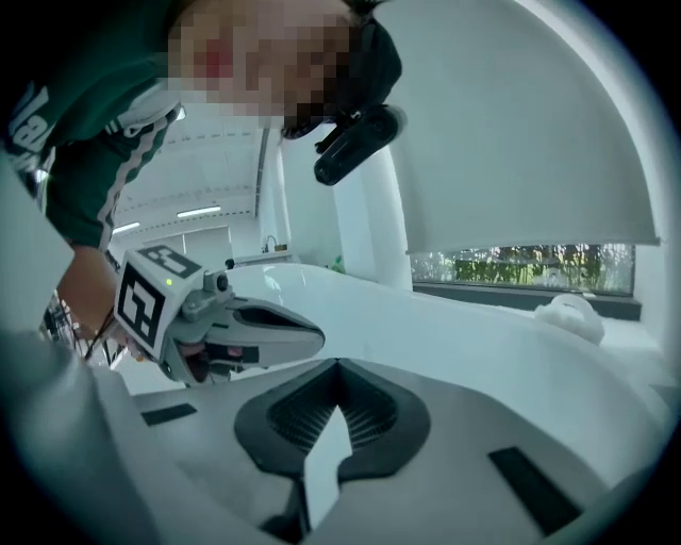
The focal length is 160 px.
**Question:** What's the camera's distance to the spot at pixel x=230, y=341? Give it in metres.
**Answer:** About 0.123 metres

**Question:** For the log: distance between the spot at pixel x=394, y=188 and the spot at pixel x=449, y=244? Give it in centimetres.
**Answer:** About 28.5 centimetres

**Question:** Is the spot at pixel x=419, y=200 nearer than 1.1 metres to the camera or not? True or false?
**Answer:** True

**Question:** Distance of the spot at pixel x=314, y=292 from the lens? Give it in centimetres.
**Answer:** About 68.7 centimetres

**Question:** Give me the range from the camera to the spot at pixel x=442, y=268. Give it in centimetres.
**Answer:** About 68.6 centimetres

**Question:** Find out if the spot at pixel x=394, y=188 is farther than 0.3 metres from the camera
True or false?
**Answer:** True

